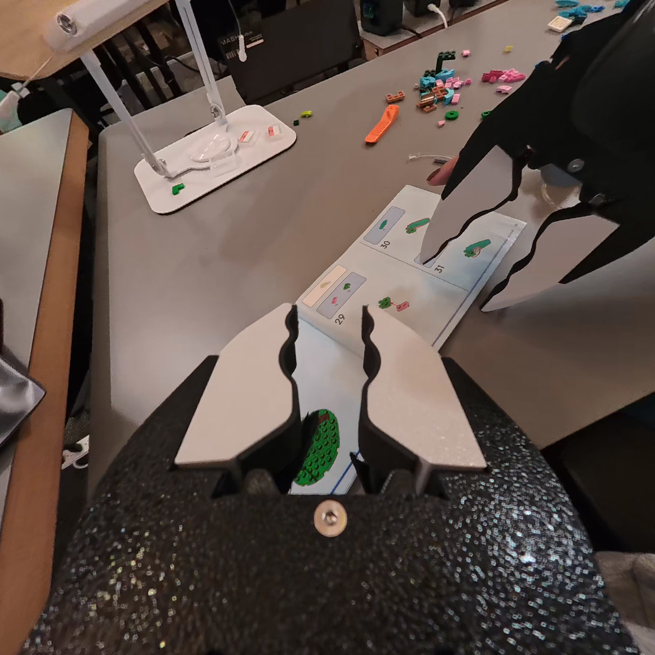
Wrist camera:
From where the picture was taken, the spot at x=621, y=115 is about 2.6 in away.
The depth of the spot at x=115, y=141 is 19.4 in.
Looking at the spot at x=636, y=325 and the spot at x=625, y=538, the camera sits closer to the spot at x=625, y=538.
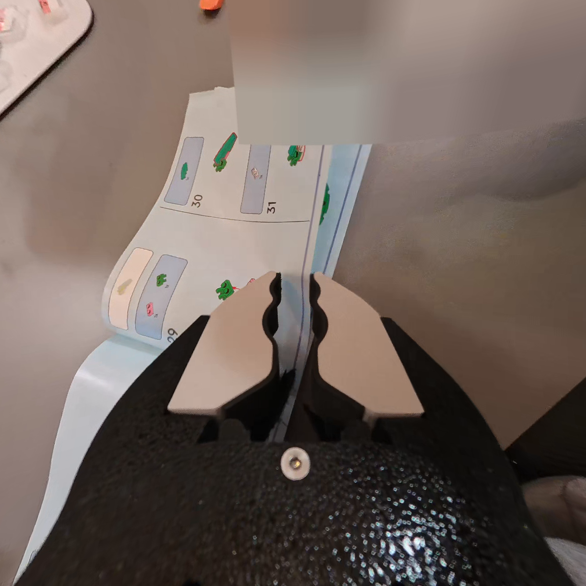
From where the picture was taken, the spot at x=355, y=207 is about 6.4 in away.
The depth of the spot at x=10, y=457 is 6.1 in.
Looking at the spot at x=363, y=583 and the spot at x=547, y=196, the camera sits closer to the spot at x=363, y=583.
